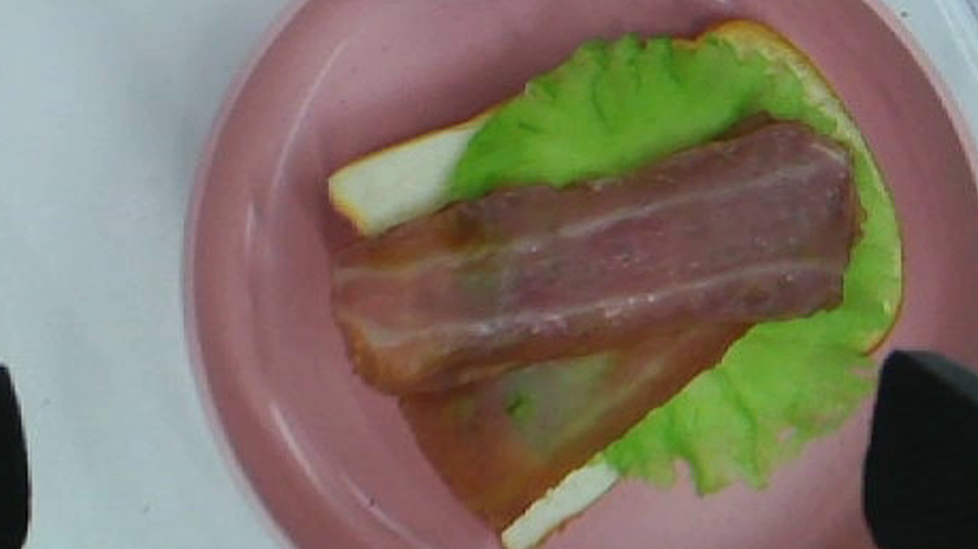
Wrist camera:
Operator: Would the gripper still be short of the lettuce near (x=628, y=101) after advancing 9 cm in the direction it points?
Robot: yes
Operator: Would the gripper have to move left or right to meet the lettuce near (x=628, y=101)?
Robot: right
